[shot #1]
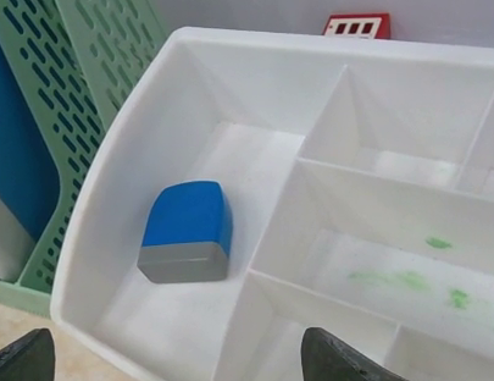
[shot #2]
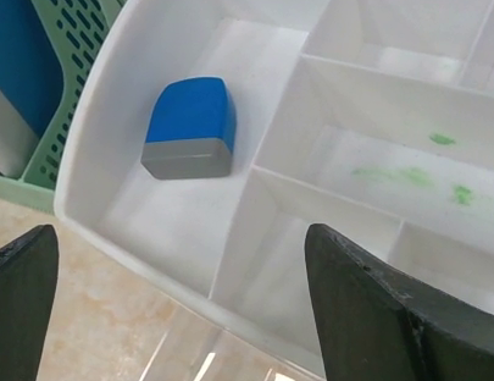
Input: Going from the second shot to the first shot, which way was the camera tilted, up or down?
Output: Up.
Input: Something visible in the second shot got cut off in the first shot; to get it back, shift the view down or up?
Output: Down.
